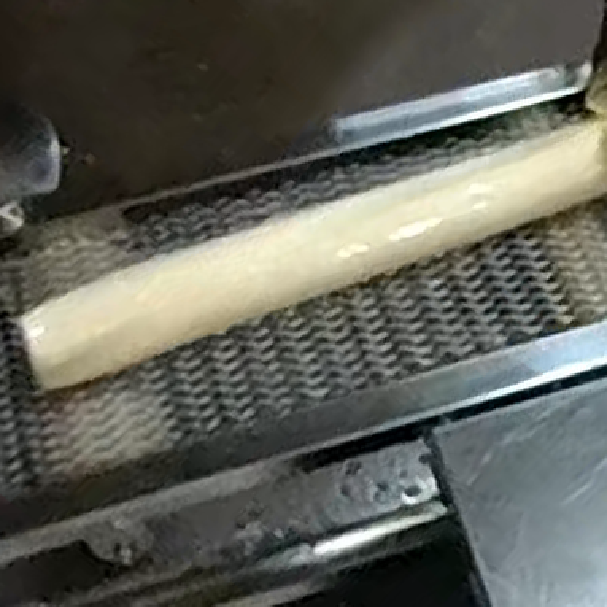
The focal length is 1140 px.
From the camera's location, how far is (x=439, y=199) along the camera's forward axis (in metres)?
0.628

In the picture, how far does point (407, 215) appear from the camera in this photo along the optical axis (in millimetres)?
629

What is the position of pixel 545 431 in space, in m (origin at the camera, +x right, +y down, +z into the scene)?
(0.125, 0.066, 0.578)

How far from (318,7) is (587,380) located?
4.610 ft

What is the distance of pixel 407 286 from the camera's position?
2.076 ft

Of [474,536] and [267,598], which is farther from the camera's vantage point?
[267,598]

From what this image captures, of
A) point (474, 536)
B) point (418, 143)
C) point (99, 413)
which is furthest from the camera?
point (418, 143)

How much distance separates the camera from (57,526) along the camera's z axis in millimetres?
589

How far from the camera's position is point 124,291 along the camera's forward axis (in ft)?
1.998

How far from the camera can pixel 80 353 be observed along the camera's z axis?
0.610 m

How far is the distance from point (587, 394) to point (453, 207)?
128 mm

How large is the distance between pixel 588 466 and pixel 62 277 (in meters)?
0.316

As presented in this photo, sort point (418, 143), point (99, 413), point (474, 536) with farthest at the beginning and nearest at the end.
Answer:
point (418, 143)
point (99, 413)
point (474, 536)

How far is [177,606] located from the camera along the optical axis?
2.166 feet

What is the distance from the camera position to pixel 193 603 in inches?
26.04

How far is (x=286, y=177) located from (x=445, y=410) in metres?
0.186

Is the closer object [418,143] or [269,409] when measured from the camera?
[269,409]

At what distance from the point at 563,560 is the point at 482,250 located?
0.605 feet

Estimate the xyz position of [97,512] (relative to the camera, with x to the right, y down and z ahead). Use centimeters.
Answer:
(-10.2, 10.5, 58.9)

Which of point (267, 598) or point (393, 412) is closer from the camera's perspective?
point (393, 412)

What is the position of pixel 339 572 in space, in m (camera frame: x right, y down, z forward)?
(0.021, 0.156, 0.661)

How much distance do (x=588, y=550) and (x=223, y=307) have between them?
231 mm

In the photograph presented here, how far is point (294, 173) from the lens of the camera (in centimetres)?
69.0
